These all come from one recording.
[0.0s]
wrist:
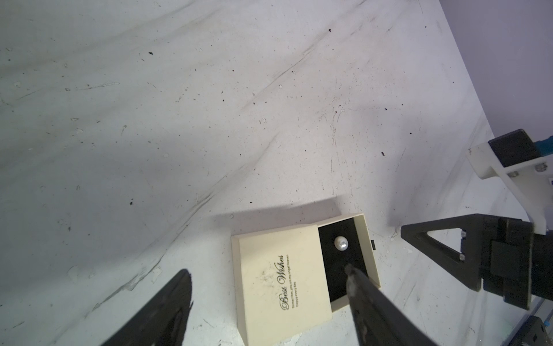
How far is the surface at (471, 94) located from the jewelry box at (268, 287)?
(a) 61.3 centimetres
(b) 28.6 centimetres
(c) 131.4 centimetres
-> (a)
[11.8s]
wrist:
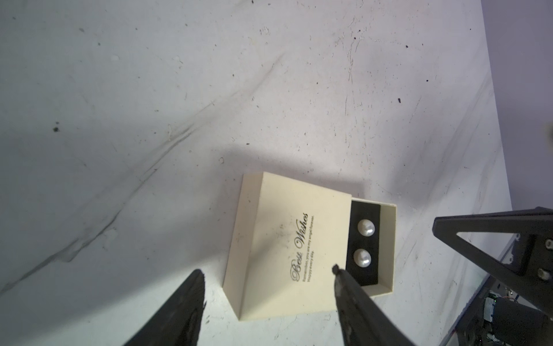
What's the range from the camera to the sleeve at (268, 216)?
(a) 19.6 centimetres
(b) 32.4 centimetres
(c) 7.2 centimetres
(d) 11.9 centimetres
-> (d)
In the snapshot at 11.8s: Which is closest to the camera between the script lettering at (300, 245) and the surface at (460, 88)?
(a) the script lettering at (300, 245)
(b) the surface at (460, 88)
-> (a)
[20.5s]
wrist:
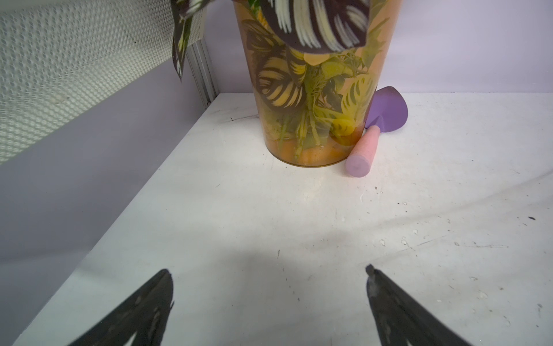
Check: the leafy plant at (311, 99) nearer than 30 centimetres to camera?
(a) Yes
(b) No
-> (a)
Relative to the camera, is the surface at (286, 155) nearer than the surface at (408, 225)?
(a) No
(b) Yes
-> (a)
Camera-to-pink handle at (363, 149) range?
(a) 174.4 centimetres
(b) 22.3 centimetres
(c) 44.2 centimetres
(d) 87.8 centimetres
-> (b)
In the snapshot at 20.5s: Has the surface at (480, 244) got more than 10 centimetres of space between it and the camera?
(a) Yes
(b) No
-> (a)
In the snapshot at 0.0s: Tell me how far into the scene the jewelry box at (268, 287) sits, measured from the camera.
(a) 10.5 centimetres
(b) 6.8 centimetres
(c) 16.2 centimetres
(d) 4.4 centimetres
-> (c)
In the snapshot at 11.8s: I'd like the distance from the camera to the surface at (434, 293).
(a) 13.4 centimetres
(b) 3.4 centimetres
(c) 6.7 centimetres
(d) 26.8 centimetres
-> (d)
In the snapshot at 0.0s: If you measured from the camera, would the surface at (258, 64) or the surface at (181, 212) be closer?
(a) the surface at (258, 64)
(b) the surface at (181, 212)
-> (b)
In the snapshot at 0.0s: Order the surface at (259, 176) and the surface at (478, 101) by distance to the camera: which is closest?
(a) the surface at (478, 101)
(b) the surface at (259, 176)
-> (b)
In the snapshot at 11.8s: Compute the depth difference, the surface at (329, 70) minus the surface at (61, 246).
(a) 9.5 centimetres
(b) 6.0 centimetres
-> (a)
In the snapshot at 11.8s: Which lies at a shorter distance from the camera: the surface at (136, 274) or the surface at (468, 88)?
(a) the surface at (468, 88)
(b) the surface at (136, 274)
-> (b)
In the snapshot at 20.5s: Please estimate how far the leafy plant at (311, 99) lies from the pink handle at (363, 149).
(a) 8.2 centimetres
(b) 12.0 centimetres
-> (a)
